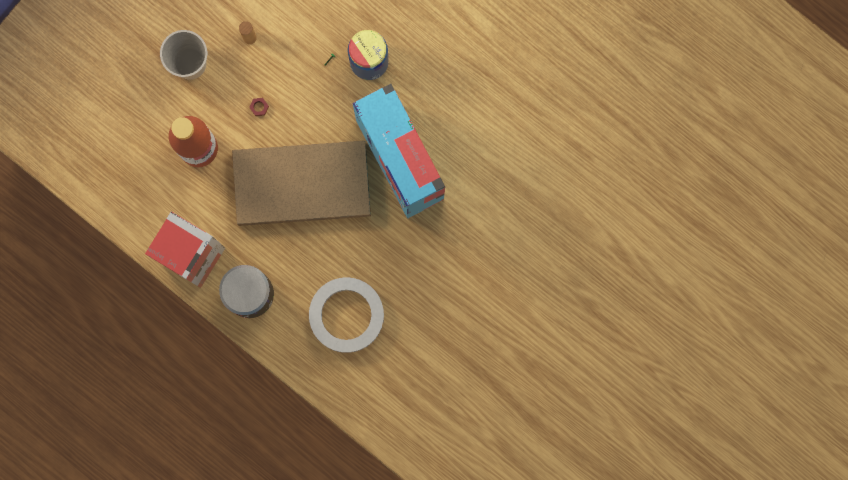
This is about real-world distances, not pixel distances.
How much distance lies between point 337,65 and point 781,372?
82.4cm

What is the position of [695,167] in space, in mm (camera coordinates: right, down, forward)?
(416, -111, 3318)

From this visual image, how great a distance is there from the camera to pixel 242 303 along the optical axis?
3.188 meters

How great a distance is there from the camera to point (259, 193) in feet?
10.768

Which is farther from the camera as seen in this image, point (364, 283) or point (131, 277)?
point (131, 277)

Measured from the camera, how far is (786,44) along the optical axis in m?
3.333

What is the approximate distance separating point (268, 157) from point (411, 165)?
27.1 cm

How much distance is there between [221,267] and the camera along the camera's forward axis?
3.303 m

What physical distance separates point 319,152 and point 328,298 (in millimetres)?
222

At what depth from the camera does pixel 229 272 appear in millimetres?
3193

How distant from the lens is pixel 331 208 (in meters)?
3.280

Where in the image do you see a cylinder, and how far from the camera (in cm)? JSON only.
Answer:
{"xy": [247, 32], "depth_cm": 324.8}

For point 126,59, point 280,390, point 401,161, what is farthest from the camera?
point 280,390

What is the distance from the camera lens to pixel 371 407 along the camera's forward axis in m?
3.286

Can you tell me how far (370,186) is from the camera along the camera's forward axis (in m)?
3.314

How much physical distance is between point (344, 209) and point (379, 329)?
0.189 m

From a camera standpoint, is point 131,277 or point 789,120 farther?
point 131,277

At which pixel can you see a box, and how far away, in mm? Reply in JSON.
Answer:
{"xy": [399, 151], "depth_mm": 3128}

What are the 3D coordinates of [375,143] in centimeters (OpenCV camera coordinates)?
(-7.0, -13.9, 312.9)
